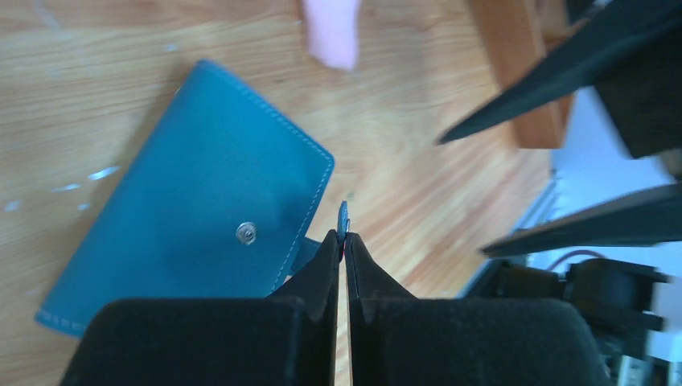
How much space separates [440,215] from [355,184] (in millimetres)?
119

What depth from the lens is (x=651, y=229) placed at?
10.4 cm

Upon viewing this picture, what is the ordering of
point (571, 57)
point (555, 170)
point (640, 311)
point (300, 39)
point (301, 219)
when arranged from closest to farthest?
point (571, 57)
point (301, 219)
point (300, 39)
point (640, 311)
point (555, 170)

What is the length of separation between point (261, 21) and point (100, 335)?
16.4 centimetres

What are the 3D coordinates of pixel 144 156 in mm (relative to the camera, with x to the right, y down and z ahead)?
(-71, -14, 121)

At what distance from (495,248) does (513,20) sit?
25.9 centimetres

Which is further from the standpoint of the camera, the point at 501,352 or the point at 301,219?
the point at 301,219

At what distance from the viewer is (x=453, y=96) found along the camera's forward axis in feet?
1.01

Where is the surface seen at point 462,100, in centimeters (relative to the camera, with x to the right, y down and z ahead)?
(10.5, -8.9, 31.8)

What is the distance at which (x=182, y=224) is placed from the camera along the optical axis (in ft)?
0.41

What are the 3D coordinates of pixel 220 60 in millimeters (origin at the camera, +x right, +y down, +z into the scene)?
(-55, -59, 151)

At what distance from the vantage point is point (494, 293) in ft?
1.31

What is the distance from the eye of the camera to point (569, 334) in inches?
1.26

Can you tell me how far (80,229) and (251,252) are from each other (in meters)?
0.06

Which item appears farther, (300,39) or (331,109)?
(331,109)

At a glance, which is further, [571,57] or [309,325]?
[571,57]

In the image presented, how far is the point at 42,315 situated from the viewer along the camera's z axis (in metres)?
0.10

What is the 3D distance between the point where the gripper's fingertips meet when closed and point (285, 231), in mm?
26

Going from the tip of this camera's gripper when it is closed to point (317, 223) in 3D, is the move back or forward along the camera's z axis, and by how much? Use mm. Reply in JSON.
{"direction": "forward", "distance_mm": 53}

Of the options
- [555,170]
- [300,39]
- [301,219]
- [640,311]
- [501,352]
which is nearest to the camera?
[501,352]

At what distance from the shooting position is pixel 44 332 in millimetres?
116

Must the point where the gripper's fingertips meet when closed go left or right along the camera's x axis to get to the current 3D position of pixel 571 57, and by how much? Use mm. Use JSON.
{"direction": "right", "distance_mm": 73}

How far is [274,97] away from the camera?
0.567 feet

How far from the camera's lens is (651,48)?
0.401 feet

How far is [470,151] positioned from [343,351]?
30.3cm

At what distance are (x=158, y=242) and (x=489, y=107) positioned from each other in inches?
5.00

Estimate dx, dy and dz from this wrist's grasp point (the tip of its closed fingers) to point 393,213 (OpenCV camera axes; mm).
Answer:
(35, -6, 108)
